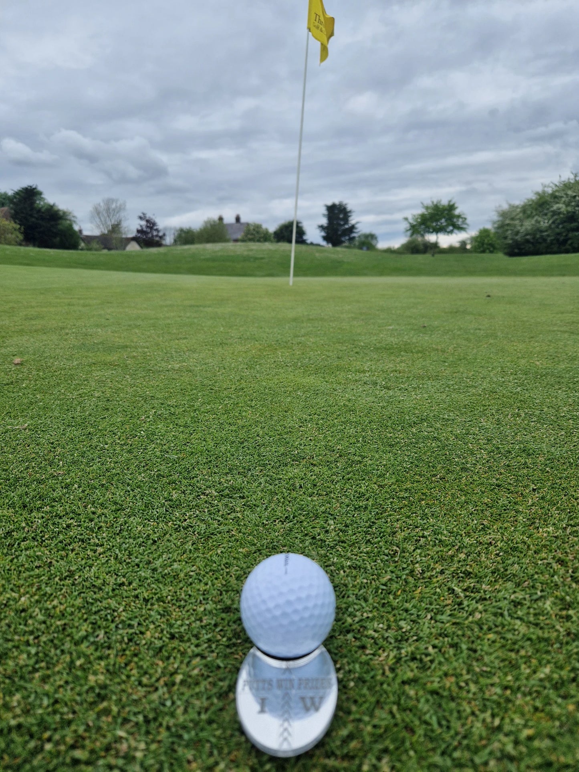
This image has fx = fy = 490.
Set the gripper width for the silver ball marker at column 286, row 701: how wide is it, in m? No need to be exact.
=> I'd put it at 0.04 meters.
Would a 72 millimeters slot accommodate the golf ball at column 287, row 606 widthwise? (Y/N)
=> Y
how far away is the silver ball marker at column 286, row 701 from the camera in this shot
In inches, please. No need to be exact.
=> 7 inches.
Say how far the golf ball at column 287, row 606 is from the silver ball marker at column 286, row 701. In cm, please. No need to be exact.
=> My estimate is 3 centimeters.
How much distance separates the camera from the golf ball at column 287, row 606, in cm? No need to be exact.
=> Its depth is about 19 centimeters.
